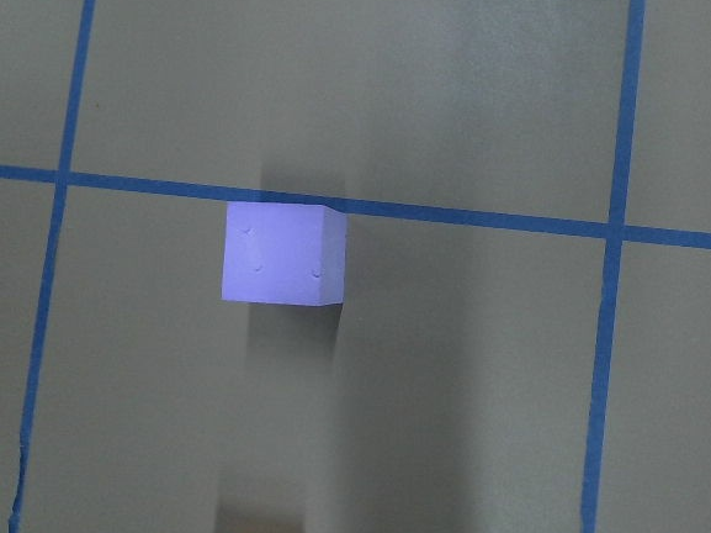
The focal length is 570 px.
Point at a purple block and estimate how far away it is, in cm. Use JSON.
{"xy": [284, 248], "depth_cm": 34.1}
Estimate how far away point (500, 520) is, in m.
0.372
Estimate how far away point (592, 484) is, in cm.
36.6
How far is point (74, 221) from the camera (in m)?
0.426
